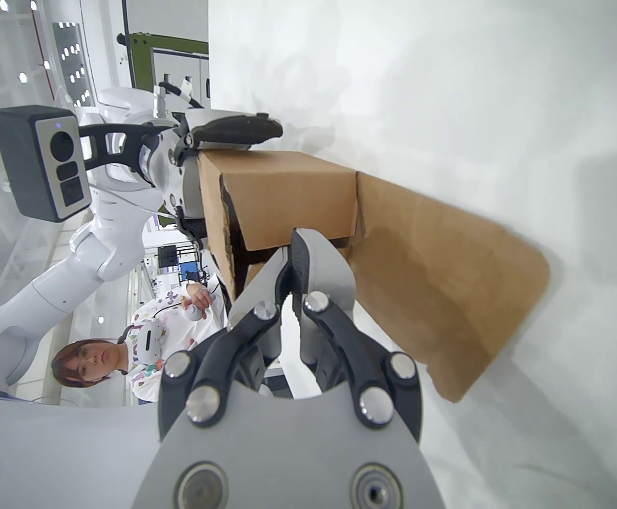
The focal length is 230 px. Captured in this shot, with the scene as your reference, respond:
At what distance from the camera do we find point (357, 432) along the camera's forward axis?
0.053 meters

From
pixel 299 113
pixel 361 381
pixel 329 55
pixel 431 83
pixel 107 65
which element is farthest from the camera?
pixel 107 65

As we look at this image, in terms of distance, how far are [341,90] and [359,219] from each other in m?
0.079

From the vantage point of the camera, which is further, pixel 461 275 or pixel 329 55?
pixel 329 55

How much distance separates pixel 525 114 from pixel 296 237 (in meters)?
0.091

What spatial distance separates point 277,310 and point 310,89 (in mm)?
160

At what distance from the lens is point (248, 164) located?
0.417 ft

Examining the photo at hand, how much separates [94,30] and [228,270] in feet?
22.795

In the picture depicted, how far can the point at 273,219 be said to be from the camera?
0.122 metres

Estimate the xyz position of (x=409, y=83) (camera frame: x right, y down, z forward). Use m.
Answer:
(0.047, -0.071, 0.096)

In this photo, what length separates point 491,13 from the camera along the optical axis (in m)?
0.064

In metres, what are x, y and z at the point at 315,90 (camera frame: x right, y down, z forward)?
(0.010, -0.110, 0.159)

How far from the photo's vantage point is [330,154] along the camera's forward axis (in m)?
0.157

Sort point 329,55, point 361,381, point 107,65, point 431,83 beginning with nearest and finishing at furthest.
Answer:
1. point 361,381
2. point 431,83
3. point 329,55
4. point 107,65

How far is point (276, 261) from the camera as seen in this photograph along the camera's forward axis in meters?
0.112

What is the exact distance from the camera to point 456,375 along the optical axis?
0.318 ft

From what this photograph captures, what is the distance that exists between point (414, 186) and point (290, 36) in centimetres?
16.9

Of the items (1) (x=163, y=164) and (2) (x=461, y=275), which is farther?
(1) (x=163, y=164)

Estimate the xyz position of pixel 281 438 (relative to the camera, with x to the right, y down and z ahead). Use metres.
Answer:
(-0.005, 0.046, 0.052)

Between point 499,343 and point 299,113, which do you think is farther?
point 299,113

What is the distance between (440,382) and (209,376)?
0.346 feet

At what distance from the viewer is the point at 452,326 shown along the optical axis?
0.315 ft

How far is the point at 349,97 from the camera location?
0.429 ft
